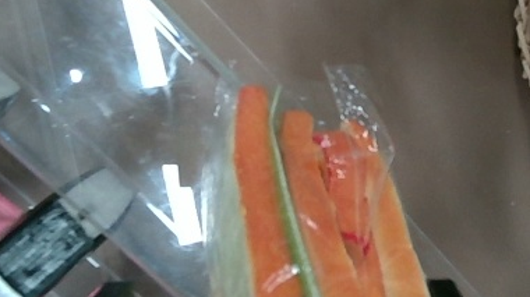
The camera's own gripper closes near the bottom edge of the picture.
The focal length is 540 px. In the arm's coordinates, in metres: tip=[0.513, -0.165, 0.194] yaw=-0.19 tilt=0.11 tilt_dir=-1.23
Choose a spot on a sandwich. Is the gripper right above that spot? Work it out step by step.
Sandwich: pixel (320, 292)
Where the gripper would land: (284, 288)
Error right in the image ≈ 0.009 m
Error up in the image ≈ 0.012 m
Image right, in the arm's axes = (cos(yaw), sin(yaw)) = (cos(-0.19), sin(-0.19)) = (0.982, -0.189)
Image up, in the arm's axes = (-sin(yaw), cos(yaw)) = (0.189, 0.982)
Move = error right × image right + error up × image up = 0.009 × (0.982, -0.189) + 0.012 × (0.189, 0.982) = (0.011, 0.010) m
Goal = tip + move = (0.513, -0.165) + (0.011, 0.010) = (0.524, -0.155) m
Distance to move = √(0.011² + 0.010²) = 0.015 m
Lined up (within 0.02 m)? 0.015 < 0.02, so yes
